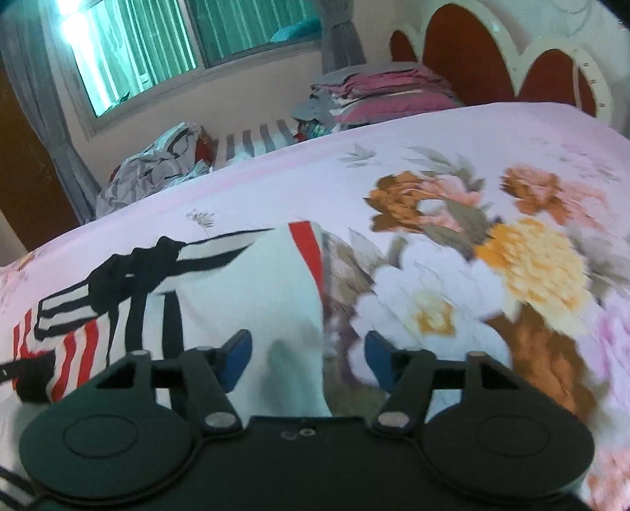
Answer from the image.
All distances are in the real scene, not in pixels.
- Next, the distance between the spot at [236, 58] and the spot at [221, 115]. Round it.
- 0.4 metres.
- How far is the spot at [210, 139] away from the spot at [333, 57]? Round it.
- 0.9 metres.
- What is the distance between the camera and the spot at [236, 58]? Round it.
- 1.4 metres.
